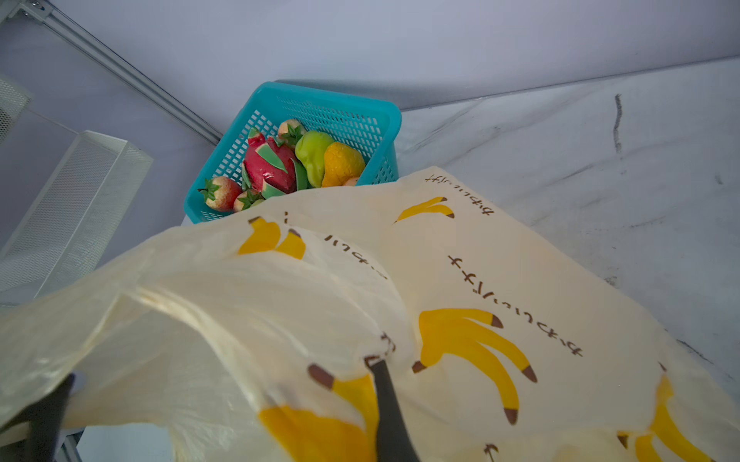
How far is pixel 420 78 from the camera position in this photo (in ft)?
1.275

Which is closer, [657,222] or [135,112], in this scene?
[657,222]

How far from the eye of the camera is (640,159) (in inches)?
10.05

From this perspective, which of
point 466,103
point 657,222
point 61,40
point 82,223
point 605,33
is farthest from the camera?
point 61,40

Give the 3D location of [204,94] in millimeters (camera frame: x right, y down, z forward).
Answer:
(-370, -279, 598)

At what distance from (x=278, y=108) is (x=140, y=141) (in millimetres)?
391

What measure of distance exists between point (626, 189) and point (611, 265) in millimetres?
75

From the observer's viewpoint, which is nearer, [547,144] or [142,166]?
[547,144]

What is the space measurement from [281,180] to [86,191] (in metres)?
0.438

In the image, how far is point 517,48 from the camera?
0.315m

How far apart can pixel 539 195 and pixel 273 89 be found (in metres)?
0.432

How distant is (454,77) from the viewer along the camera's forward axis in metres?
0.373

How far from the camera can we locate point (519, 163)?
0.310m

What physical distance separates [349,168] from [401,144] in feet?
0.315

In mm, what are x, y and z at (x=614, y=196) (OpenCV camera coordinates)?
(246, -25, 255)

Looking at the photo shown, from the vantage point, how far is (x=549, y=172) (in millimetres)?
290

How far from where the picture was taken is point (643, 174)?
0.250 m

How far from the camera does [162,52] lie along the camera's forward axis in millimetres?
511

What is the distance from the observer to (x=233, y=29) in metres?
0.411

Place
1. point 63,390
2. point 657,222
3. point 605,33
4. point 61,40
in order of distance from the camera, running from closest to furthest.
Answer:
point 63,390 < point 657,222 < point 605,33 < point 61,40

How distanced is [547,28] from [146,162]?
69.1 cm

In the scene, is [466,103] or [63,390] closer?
[63,390]

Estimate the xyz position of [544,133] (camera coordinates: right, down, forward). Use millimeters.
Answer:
(213, -101, 309)
